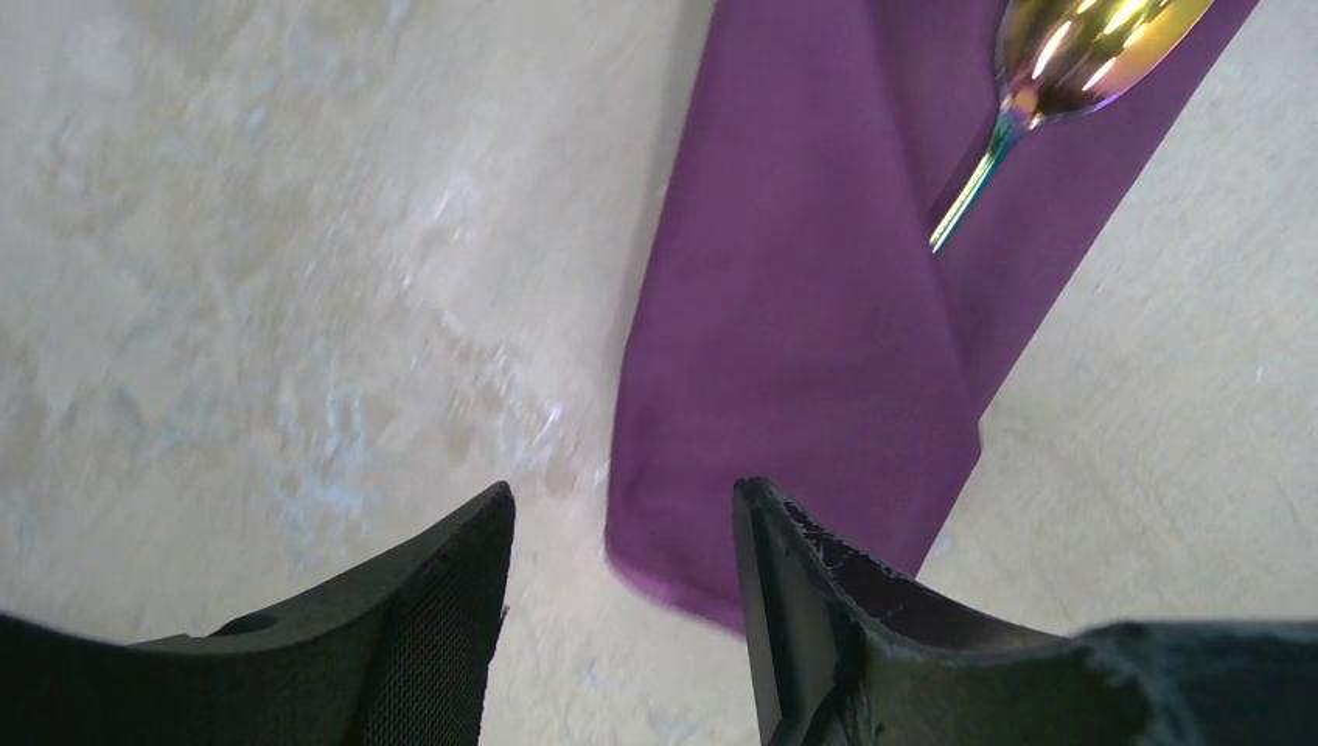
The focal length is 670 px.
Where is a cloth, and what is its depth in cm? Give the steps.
Pixel: (826, 345)
Edge pixels: (684, 137), (1027, 342)
Size in the image = √((1027 − 684)² + (342 − 137)²) = 400 px
Actual size ≈ 11.8 cm
Distance = focal length × actual size / size in the image = 670 × 11.8 / 400 = 19.8 cm
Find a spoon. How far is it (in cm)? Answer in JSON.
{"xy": [1082, 47], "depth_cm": 16.4}
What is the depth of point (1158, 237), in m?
0.193
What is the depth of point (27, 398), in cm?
23.5
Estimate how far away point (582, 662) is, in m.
0.253
